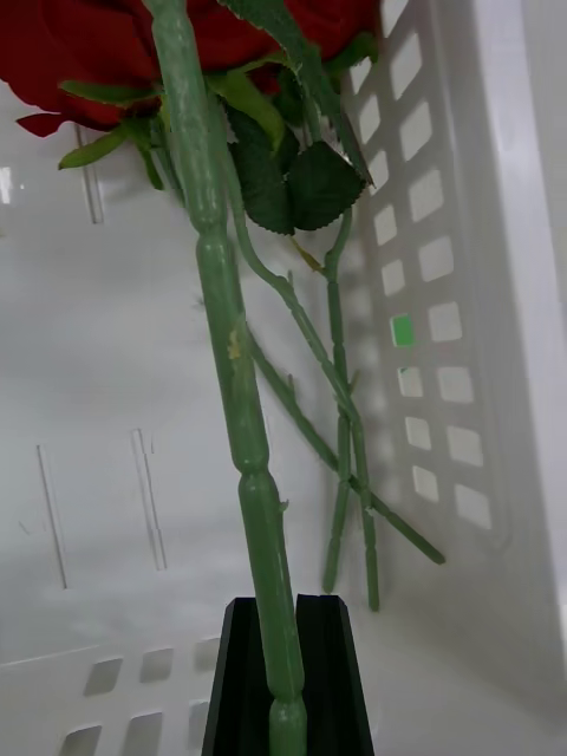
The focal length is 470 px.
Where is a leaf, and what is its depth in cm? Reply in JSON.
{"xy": [319, 184], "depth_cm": 20.6}
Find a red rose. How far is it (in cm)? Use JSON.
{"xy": [36, 49], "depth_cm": 16.4}
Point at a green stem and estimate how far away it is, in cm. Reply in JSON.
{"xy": [280, 386], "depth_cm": 23.5}
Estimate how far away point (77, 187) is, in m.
0.225
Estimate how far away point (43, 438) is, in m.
0.226
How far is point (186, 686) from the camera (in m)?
0.203
